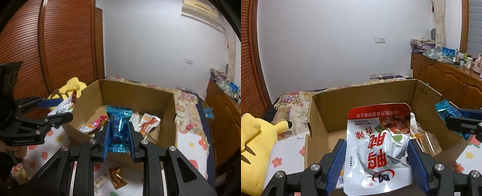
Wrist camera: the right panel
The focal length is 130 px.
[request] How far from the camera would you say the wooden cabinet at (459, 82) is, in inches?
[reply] 44.0 inches, roughly.
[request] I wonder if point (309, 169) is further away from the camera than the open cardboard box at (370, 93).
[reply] nope
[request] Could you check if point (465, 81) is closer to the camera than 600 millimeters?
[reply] nope
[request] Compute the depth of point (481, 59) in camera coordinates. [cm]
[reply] It's 92.5 centimeters away.
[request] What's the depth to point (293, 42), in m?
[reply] It's roughly 1.479 meters from the lens.
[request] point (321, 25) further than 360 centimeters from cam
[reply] nope
